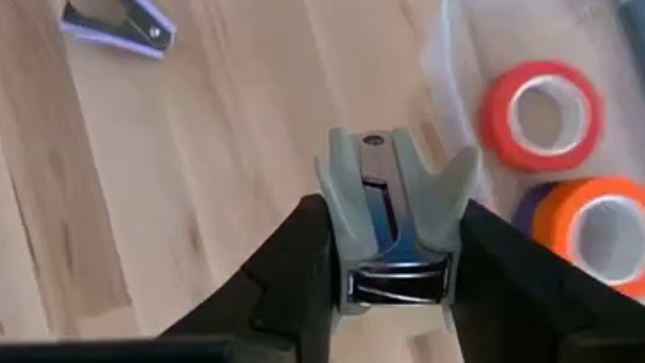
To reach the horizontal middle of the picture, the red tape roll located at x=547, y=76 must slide left.
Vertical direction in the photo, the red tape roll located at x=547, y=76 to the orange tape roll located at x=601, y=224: down.
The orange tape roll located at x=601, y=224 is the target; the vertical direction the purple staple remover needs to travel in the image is down.
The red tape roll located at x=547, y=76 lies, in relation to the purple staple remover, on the right side of it in the image.
